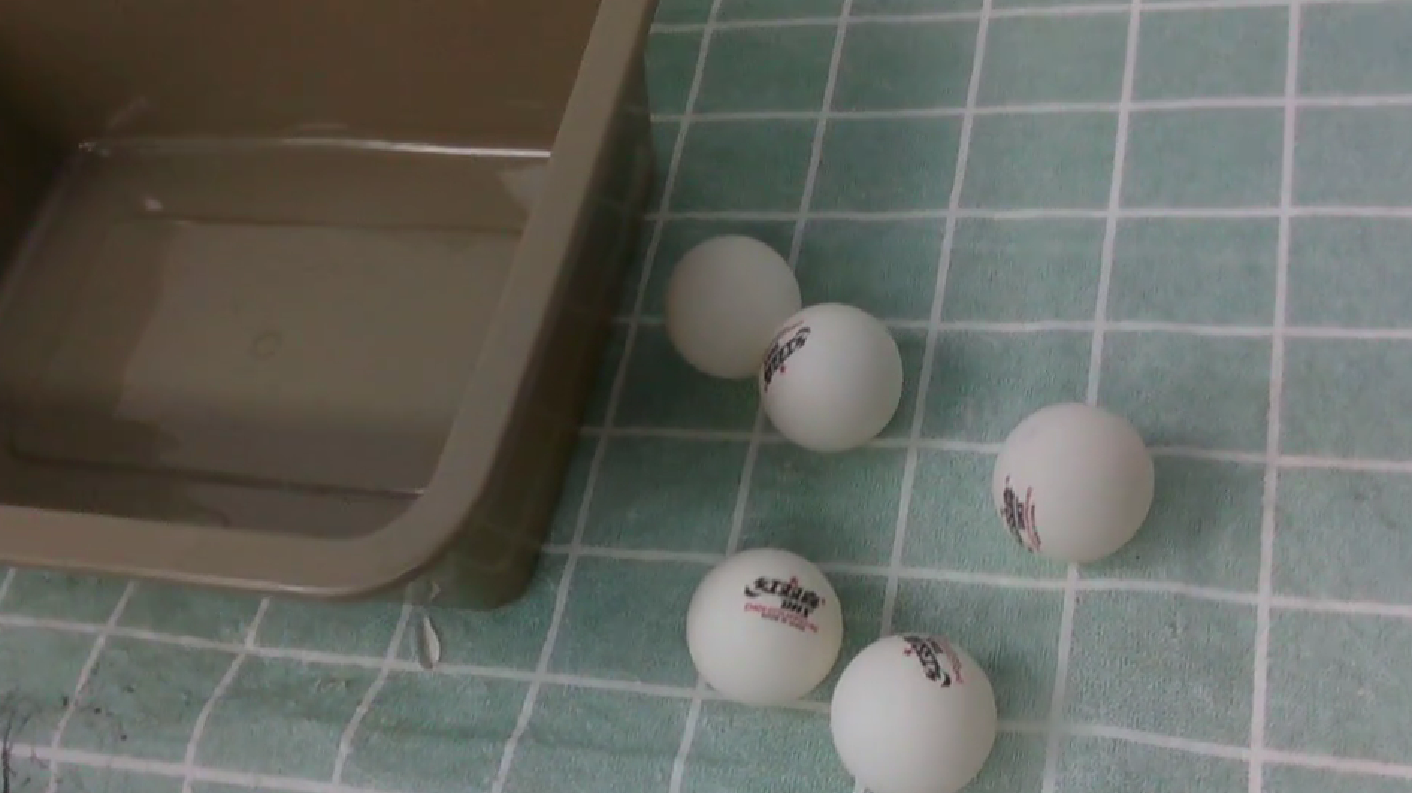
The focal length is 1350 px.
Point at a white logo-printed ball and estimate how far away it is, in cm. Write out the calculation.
Position in the image: (767, 617)
Edge pixels: (764, 548), (764, 704)
Apparent size = 704 − 548 = 156 px
Physical size ≈ 3.9 cm
Depth = focal length × physical size ÷ apparent size = 1350 × 3.9 ÷ 156 = 33.8 cm
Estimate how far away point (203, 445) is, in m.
0.45
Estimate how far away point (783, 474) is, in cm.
39.6
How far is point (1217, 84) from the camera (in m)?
0.42
